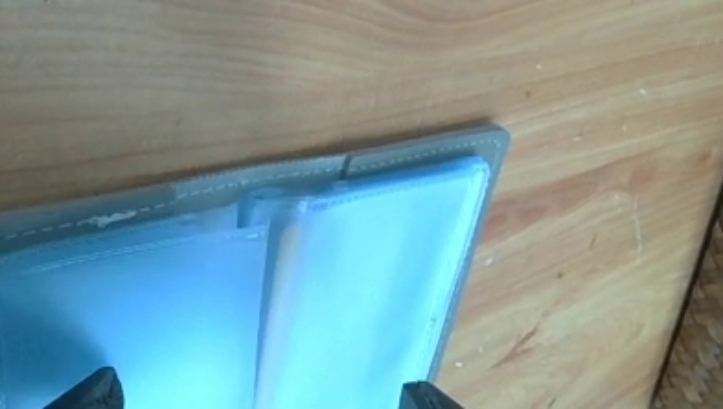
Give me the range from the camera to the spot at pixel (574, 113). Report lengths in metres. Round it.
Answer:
0.24 m.
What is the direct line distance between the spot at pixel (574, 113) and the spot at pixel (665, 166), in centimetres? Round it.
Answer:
8 cm.
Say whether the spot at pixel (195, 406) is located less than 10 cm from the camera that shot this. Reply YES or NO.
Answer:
NO.
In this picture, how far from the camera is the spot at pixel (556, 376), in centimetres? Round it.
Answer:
34 cm.
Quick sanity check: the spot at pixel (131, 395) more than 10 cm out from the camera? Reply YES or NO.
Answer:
YES.
